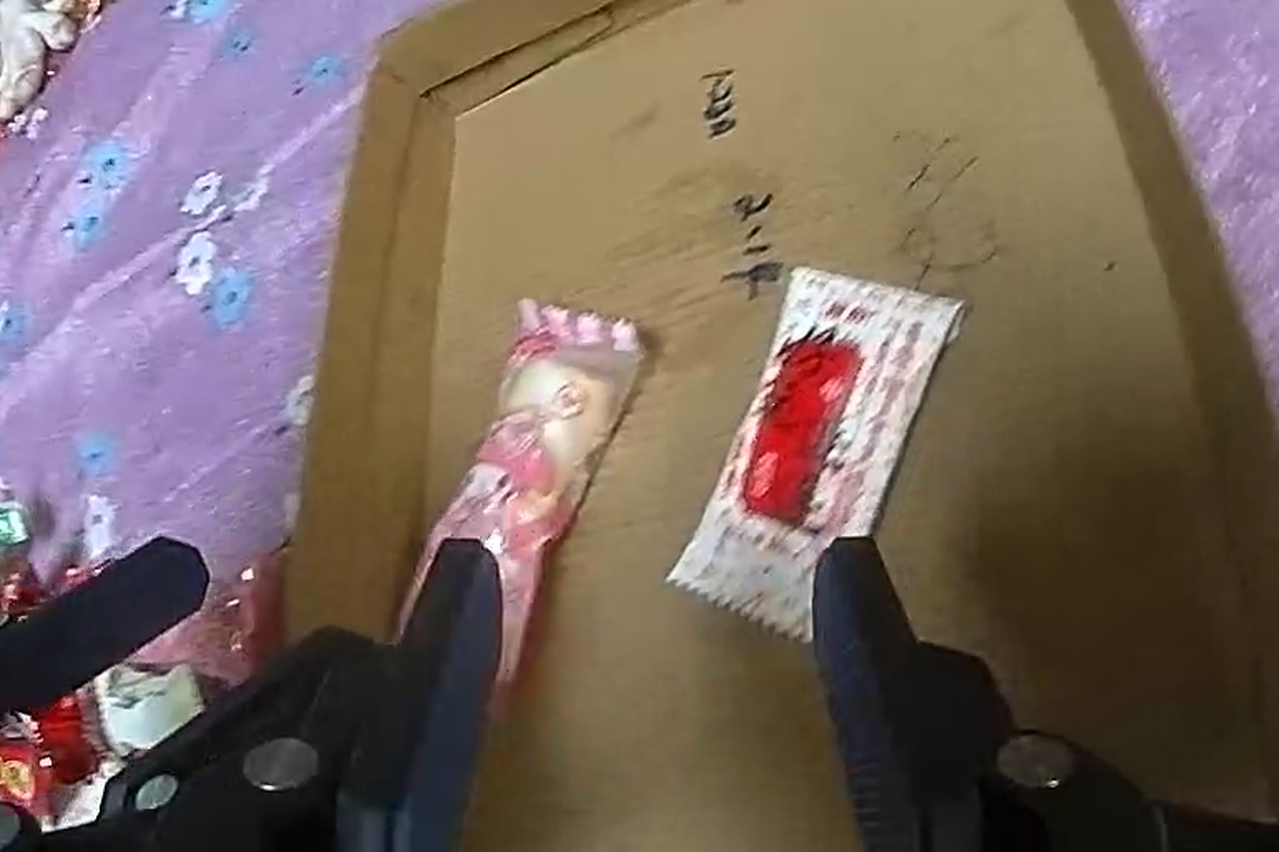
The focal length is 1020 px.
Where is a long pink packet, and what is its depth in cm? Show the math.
Location: (568, 376)
Opposite edges: (469, 470), (575, 512)
Size in the image = sqrt((575 - 469)^2 + (512 - 470)^2) = 114 px
Physical size: about 2.6 cm
Distance from the camera = focal length * physical size / size in the image = 1020 * 2.6 / 114 = 23.3 cm
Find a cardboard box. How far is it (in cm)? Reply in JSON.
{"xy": [854, 47], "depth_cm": 25.5}
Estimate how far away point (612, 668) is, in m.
0.214
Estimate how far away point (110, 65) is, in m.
0.534
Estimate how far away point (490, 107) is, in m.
0.326
